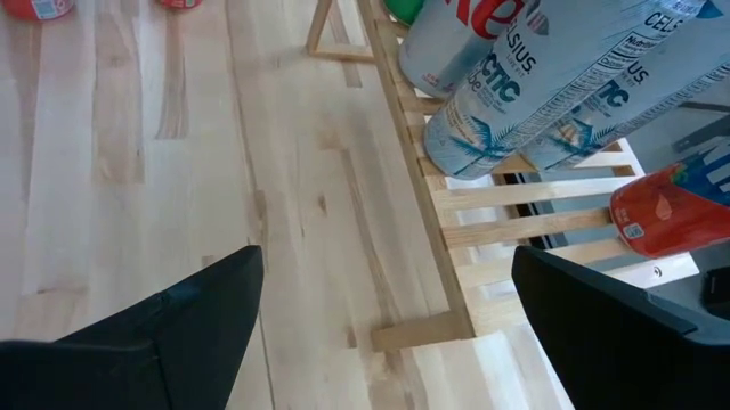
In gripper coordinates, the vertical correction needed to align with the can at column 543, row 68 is 5.3 centimetres up.
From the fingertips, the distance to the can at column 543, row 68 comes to 12.9 centimetres.
